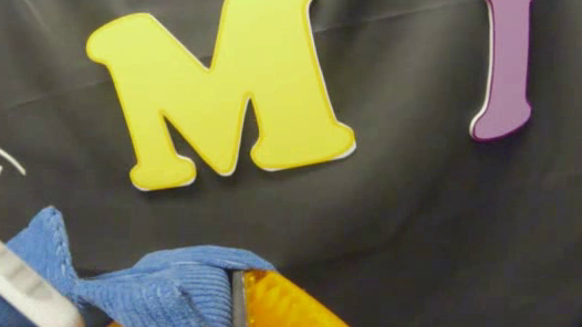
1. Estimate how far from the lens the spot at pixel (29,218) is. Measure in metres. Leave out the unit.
0.554
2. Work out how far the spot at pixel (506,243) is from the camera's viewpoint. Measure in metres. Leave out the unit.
0.583
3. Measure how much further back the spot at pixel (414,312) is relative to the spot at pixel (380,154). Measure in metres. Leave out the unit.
0.151
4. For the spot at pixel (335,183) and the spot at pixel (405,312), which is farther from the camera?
spot at pixel (405,312)
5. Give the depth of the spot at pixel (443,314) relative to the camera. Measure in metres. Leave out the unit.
0.661
